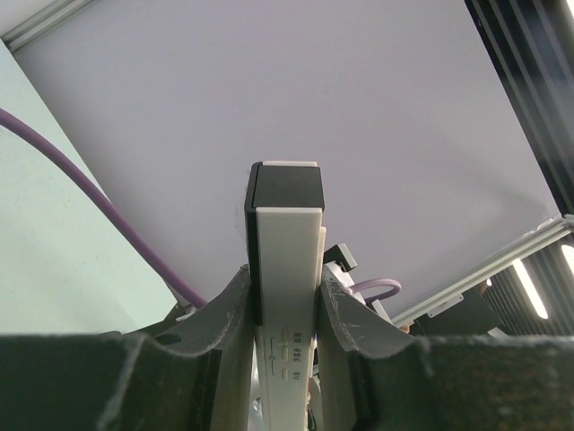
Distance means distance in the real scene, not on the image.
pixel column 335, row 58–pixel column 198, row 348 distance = 837 mm
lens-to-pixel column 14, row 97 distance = 649 mm
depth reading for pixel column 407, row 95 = 816 mm
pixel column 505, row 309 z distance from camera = 4321 mm
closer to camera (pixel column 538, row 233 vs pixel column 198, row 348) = pixel column 198, row 348
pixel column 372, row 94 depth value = 813 mm
